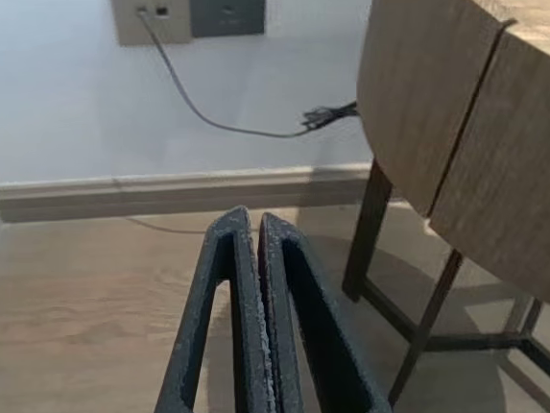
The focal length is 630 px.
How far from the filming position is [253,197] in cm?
98.0

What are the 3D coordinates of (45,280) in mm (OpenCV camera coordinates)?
(-338, 110, 888)

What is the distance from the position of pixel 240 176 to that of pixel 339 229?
172 mm

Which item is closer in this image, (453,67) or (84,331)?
(453,67)

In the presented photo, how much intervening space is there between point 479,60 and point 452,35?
0.022 metres

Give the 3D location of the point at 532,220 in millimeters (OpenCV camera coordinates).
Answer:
(142, 9, 367)

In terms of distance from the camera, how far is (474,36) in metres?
0.340

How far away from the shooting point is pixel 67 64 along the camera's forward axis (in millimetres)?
762

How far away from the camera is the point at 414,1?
375mm

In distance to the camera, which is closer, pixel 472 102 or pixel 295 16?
pixel 472 102

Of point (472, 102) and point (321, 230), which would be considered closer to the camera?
point (472, 102)

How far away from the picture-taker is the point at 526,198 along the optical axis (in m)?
0.363

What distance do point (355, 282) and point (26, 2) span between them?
53.5 cm

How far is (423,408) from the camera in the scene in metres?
0.804

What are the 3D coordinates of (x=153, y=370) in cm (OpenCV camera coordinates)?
(-16.2, 21.8, 80.7)

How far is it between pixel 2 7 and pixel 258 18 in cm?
29.1

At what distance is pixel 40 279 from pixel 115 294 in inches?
4.67

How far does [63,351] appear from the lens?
0.815 metres

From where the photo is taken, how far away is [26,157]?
0.867 metres

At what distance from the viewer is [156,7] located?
0.713 meters

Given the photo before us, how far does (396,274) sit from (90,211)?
472 mm
